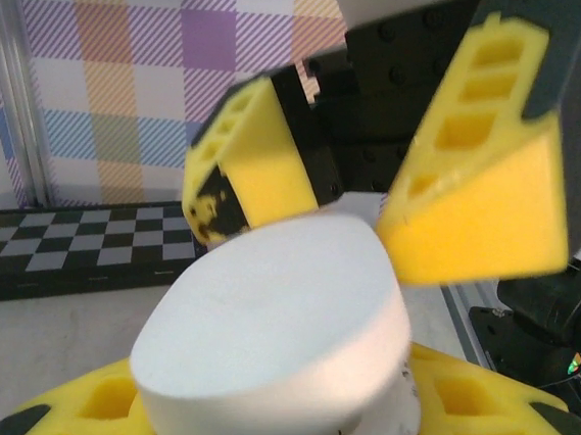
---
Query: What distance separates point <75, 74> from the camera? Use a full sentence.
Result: From the viewpoint of this photo, point <75, 74> is 67.2 centimeters away.
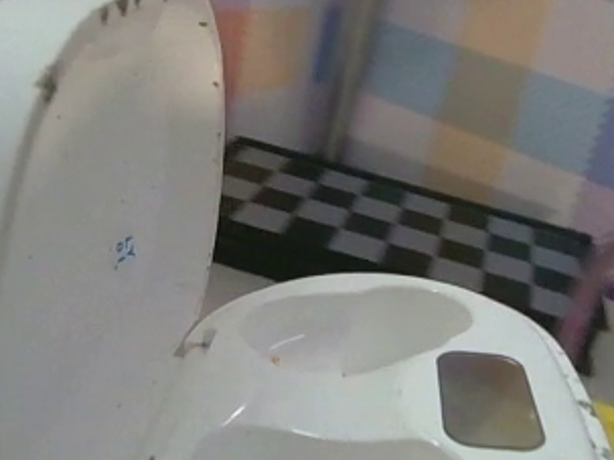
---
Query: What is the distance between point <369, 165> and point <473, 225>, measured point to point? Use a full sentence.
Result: The straight-line distance between point <369, 165> and point <473, 225> is 25.7 centimeters.
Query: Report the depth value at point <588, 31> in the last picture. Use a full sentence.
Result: The camera depth at point <588, 31> in the last picture is 75.2 centimeters.
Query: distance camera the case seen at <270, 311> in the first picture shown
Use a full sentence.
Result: The depth of the case seen at <270, 311> in the first picture shown is 5.7 centimeters.
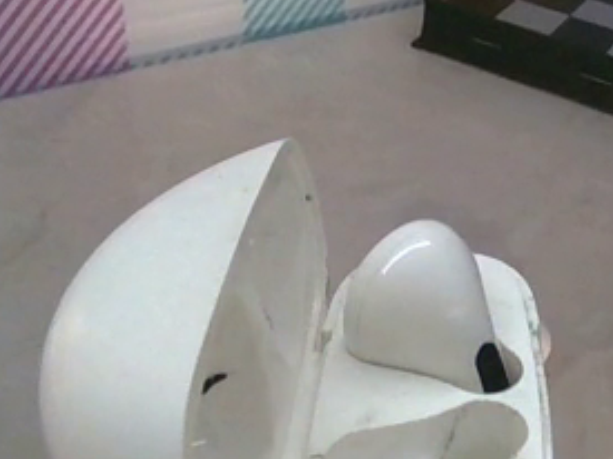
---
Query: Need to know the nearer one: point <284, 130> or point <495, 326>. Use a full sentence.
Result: Between point <284, 130> and point <495, 326>, the one that comes first in depth is point <495, 326>.
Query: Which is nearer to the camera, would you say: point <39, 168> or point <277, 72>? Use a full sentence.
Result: Between point <39, 168> and point <277, 72>, the one more in the foreground is point <39, 168>.
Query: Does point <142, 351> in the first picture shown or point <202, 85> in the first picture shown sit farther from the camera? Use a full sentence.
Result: Of point <142, 351> in the first picture shown and point <202, 85> in the first picture shown, the one sitting further away is point <202, 85> in the first picture shown.
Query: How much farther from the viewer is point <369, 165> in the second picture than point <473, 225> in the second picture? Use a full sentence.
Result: Depth-wise, point <369, 165> in the second picture exceeds point <473, 225> in the second picture by 23.5 centimeters.
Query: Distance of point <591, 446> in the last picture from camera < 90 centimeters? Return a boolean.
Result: True
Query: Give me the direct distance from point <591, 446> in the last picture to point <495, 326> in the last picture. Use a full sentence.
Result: A straight line from point <591, 446> in the last picture to point <495, 326> in the last picture would be 29.4 centimeters long.
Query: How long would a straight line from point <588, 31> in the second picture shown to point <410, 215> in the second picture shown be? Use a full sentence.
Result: Between point <588, 31> in the second picture shown and point <410, 215> in the second picture shown, the distance is 26.6 centimeters.
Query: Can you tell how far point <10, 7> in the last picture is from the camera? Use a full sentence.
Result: Point <10, 7> in the last picture sits 54.0 centimeters from the camera.
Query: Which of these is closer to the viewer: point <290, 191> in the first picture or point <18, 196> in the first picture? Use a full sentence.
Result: Between point <290, 191> in the first picture and point <18, 196> in the first picture, the one that comes first in depth is point <290, 191> in the first picture.
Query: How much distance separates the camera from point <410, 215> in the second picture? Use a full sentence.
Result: From the lens, point <410, 215> in the second picture is about 69.9 centimeters away.
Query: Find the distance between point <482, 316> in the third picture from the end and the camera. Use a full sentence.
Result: Point <482, 316> in the third picture from the end lies at roughly 50.3 centimeters from the camera.
